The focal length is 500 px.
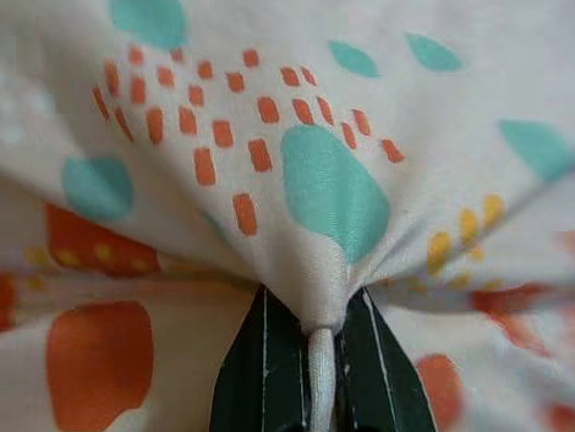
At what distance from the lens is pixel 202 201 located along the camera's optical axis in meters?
0.09

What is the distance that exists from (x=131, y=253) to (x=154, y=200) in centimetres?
1.4

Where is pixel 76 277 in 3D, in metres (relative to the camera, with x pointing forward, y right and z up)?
(0.106, -0.045, -0.013)

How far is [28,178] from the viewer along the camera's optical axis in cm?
10.2

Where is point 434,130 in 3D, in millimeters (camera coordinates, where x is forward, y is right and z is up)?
(115, 34, 20)

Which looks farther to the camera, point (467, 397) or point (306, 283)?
point (467, 397)

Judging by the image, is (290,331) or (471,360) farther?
(471,360)

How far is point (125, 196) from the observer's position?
0.327 ft

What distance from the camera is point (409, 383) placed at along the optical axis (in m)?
0.08

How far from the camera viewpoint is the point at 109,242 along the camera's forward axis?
10.3 cm

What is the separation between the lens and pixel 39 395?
10.2 cm

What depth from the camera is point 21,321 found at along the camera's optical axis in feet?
0.36

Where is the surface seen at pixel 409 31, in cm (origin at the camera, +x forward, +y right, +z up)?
(13.6, 3.3, 5.1)

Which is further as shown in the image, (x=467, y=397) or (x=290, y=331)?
(x=467, y=397)

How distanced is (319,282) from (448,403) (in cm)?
5.1

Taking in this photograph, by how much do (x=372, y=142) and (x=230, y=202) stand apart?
3.6 cm

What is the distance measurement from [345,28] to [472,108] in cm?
3.8

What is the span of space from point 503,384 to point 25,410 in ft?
0.34

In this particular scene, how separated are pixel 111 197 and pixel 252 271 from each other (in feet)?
0.11

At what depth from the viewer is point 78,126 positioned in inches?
4.12

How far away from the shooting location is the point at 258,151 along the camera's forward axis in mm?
91
